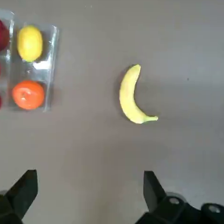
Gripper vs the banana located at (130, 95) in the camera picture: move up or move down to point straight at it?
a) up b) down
a
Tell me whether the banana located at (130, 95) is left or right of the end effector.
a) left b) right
b
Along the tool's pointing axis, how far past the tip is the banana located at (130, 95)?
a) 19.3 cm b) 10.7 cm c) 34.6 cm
c
